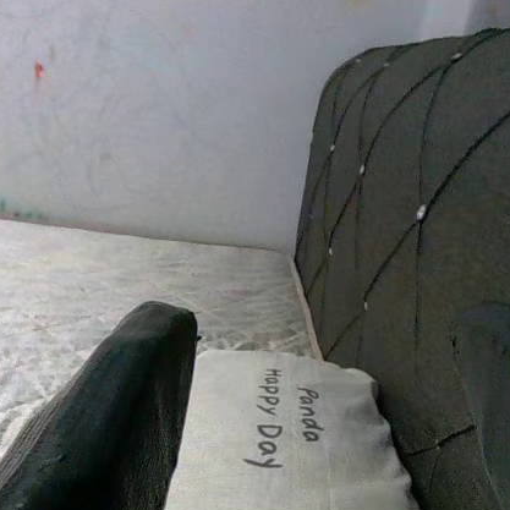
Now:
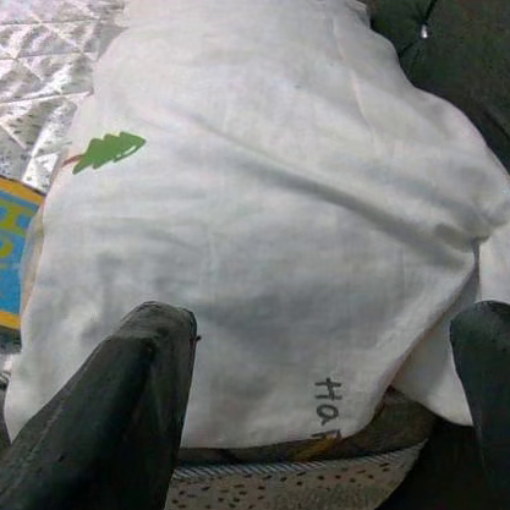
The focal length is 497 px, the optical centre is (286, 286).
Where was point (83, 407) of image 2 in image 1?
on the gripper
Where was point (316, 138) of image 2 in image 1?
out of view
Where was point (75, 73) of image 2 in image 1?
hidden
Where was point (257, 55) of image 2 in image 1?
out of view
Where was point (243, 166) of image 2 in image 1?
out of view
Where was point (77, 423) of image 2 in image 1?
on the gripper
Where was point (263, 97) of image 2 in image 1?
out of view
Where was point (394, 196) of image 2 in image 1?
out of view
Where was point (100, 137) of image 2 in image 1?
out of view
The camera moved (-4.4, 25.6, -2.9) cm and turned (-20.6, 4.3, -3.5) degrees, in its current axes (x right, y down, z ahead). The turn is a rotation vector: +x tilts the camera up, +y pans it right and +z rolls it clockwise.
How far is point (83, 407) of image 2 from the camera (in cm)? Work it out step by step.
In image 1: it moves with the camera, so can't triangulate
Depth ~ 6.2 cm
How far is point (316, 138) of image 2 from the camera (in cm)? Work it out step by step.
In image 1: out of view, so can't triangulate
Depth ~ 29.8 cm
